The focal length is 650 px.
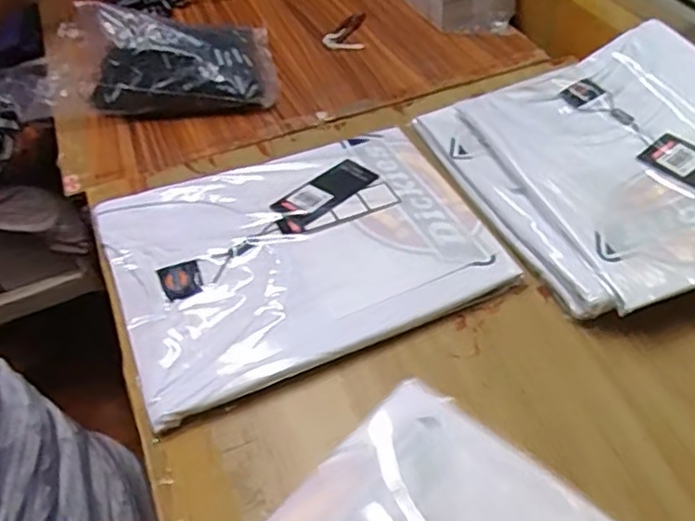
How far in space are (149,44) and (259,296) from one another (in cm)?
39.6

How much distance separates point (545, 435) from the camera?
481 millimetres

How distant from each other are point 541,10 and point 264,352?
2.163ft

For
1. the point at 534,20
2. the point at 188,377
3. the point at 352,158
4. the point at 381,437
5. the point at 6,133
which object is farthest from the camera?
the point at 6,133

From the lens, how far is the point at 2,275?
4.233 feet

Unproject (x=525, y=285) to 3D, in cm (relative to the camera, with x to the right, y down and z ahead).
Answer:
(15.9, 2.2, 55.9)

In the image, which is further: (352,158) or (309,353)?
(352,158)

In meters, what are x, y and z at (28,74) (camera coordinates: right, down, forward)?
(-0.405, -0.239, 0.892)

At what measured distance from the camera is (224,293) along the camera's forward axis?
0.57m

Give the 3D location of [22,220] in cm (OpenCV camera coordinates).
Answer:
(-56.3, -7.0, 121.7)

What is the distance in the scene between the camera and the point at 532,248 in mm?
559

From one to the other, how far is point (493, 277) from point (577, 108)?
242mm

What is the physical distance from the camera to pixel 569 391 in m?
0.49

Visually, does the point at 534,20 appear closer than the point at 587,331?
No

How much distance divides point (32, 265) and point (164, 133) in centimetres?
60.2

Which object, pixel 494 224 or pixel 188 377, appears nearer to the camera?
pixel 188 377

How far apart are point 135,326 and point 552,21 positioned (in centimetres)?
69.5

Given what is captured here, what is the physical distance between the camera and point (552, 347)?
0.52 m

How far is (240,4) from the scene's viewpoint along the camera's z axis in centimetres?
112.6

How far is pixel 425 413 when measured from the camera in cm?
46.9

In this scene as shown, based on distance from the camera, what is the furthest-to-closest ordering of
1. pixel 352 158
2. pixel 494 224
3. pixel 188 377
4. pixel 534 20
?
pixel 534 20
pixel 352 158
pixel 494 224
pixel 188 377

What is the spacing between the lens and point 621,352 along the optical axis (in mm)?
507

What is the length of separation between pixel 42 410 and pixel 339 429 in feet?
1.79
